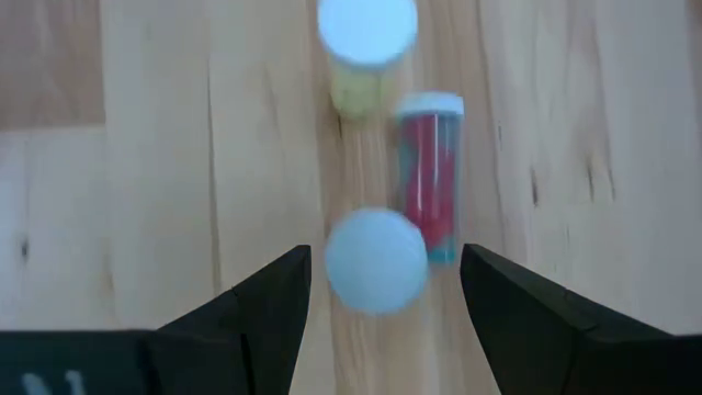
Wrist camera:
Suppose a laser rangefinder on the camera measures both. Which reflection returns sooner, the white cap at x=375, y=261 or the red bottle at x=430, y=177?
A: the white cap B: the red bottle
A
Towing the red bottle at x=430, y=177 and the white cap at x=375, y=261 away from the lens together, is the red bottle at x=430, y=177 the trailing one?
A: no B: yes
A
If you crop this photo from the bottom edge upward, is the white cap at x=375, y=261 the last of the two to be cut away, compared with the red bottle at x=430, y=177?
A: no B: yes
A
